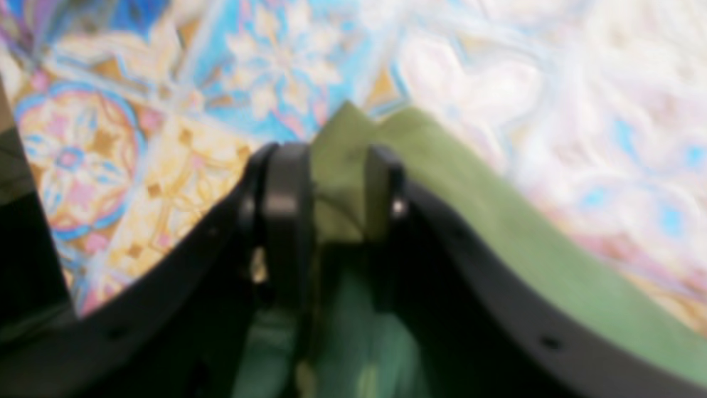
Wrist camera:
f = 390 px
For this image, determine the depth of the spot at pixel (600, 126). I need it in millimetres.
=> 175 mm
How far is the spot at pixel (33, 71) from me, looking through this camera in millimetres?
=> 201 mm
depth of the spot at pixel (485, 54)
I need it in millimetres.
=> 181 mm
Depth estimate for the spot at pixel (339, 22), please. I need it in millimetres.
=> 188 mm
